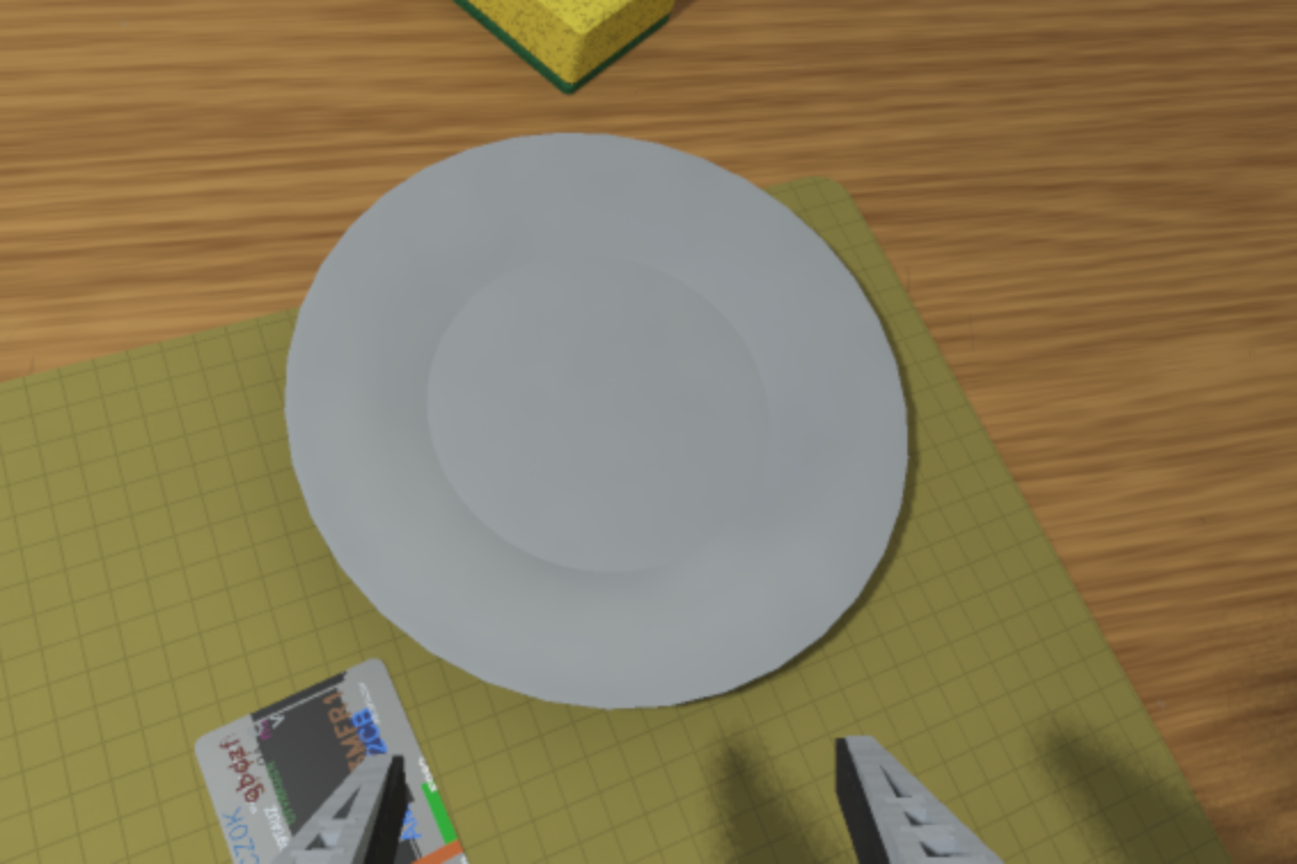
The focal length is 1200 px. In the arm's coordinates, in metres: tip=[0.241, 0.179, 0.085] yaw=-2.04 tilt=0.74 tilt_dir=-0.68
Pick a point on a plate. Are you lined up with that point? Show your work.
Plate: at (596, 420)
Spot straight below the gripper: below the picture
Offset right in the picture ≈ 0.029 m
Offset up in the picture ≈ 0.133 m
Picture right, in the arm's axes = (cos(yaw), sin(yaw)) = (cos(-2.04), sin(-2.04)) = (-0.452, -0.892)
Picture up, in the arm's axes = (-sin(yaw), cos(yaw)) = (0.892, -0.452)
Move = offset right × picture right + offset up × picture up = 0.029 × (-0.452, -0.892) + 0.133 × (0.892, -0.452) = (0.106, -0.086) m
Goal = tip + move = (0.241, 0.179) + (0.106, -0.086) = (0.347, 0.093) m
Distance to move = √(0.106² + (-0.086)²) = 0.136 m
Lined up (within 0.02 m)? 0.136 ≥ 0.02, so no
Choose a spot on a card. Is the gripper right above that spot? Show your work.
Card: at (310, 759)
Spot straight below the gripper: below the picture
Offset right in the picture ≈ -0.052 m
Offset up in the picture ≈ 0.030 m
Picture right, in the arm's axes = (cos(yaw), sin(yaw)) = (cos(-2.04), sin(-2.04)) = (-0.452, -0.892)
Picture up, in the arm's axes = (-sin(yaw), cos(yaw)) = (0.892, -0.452)
Move = offset right × picture right + offset up × picture up = -0.052 × (-0.452, -0.892) + 0.030 × (0.892, -0.452) = (0.050, 0.033) m
Goal = tip + move = (0.241, 0.179) + (0.050, 0.033) = (0.291, 0.212) m
Distance to move = √(0.050² + 0.033²) = 0.060 m
Lined up (within 0.02 m)? 0.060 ≥ 0.02, so no
